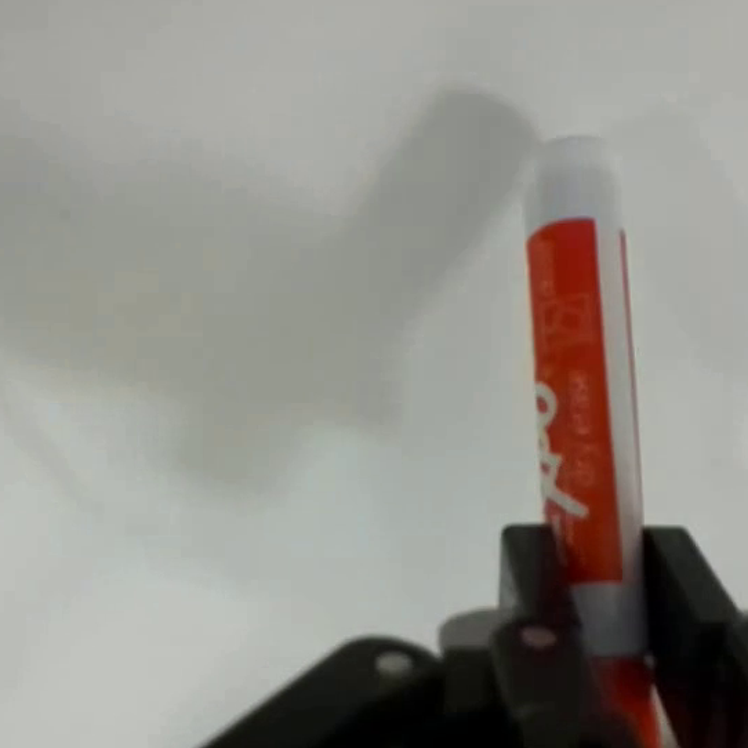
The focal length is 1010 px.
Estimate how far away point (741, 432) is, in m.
0.222
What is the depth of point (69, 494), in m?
0.233
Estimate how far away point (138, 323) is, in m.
0.218
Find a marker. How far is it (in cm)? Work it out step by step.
Location: (576, 250)
Endpoints: (540, 458), (638, 451)
Size in the image = sqrt((638 - 540)**2 + (458 - 451)**2) = 98 px
True size ~ 1.6 cm
Distance from the camera = focal length * true size / size in the image = 1010 * 1.6 / 98 = 16.5 cm
